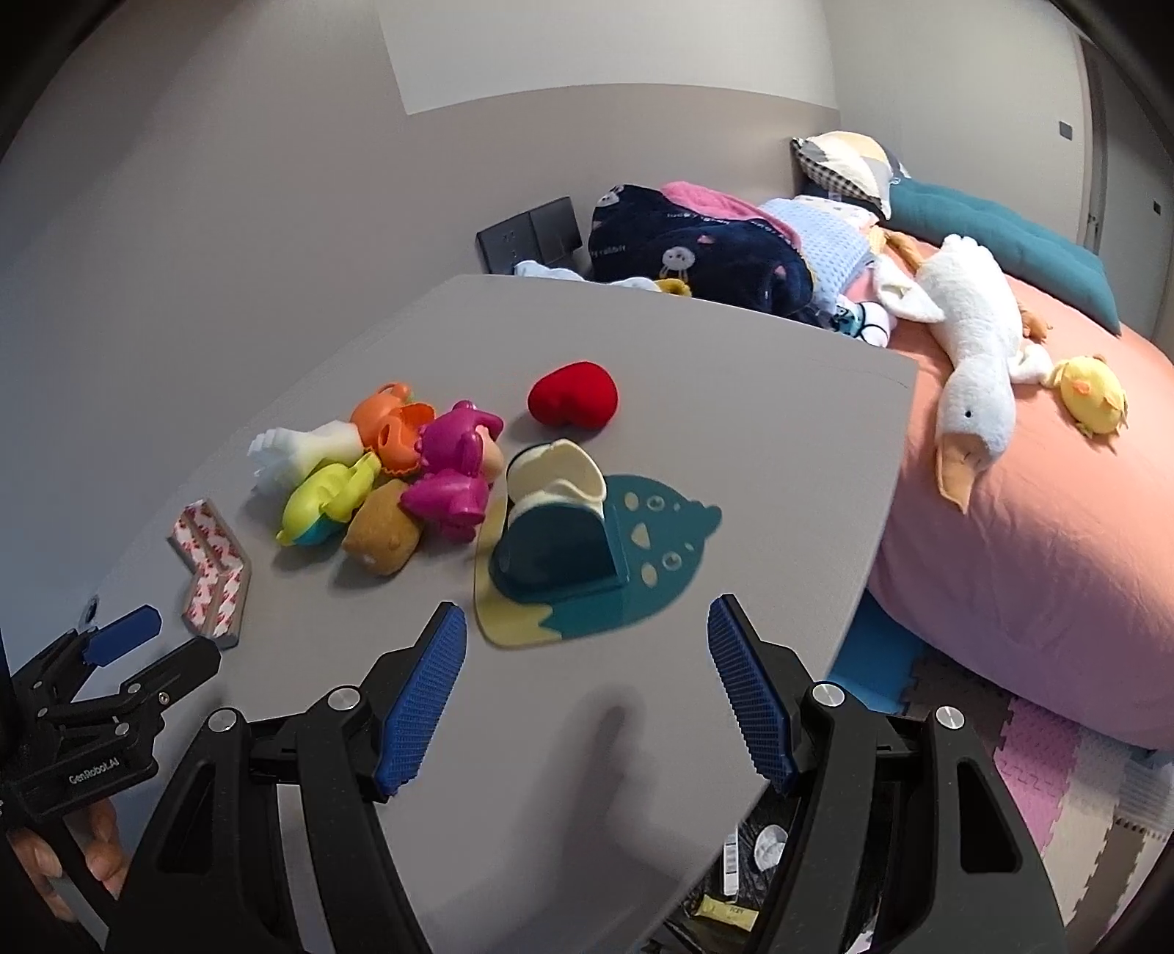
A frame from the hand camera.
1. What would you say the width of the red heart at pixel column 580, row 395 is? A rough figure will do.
That'd be about 5 cm.
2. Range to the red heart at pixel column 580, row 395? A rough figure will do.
Depth: 22 cm.
